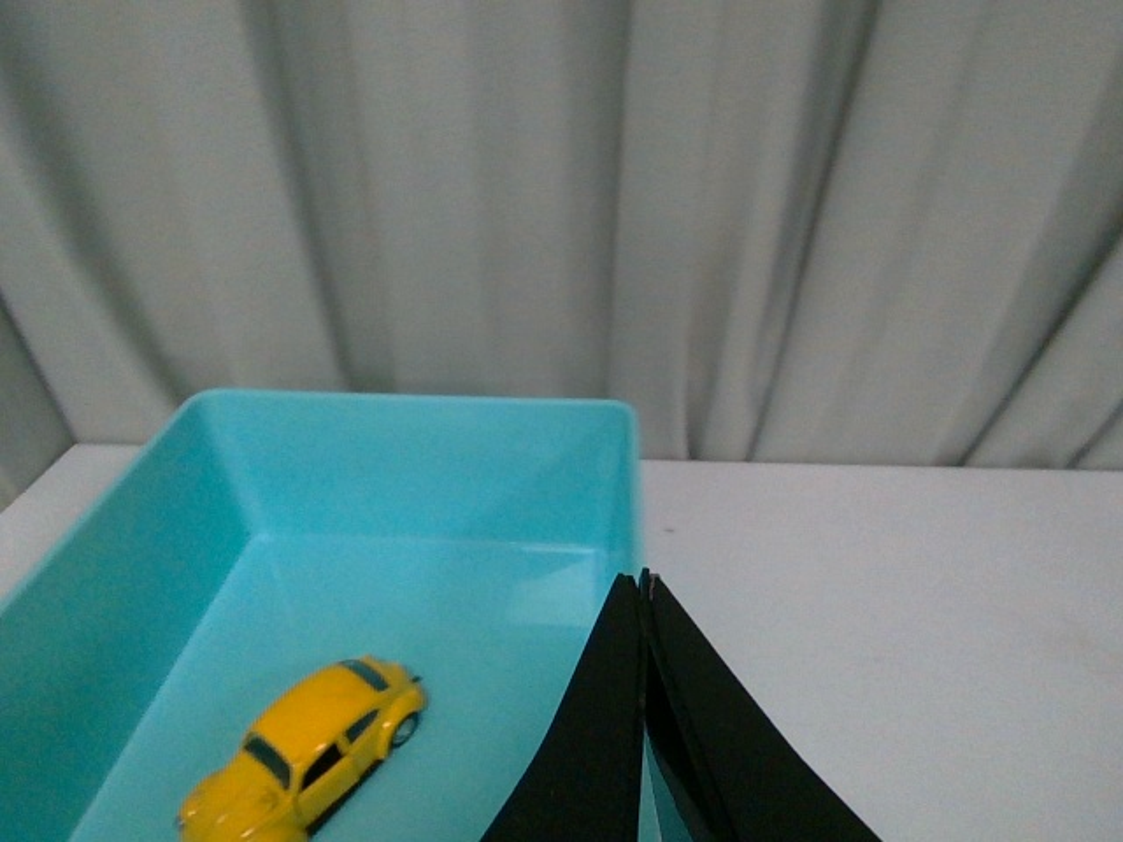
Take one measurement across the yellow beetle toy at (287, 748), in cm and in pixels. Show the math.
Actual span ≈ 4.8 cm
Opposite edges: (257, 719), (341, 801)
Span in the image = √((341 - 257)² + (801 - 719)²) = 117 px
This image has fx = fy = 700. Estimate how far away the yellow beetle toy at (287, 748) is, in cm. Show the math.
Distance = focal length × actual span / span in the image = 700 × 4.8 / 117 = 28.7 cm
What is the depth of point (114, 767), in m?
0.303
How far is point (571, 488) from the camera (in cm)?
39.0
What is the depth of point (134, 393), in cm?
46.6
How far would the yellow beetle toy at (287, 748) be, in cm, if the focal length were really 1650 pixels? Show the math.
Distance = focal length × actual span / span in the image = 1650 × 4.8 / 117 = 67.7 cm
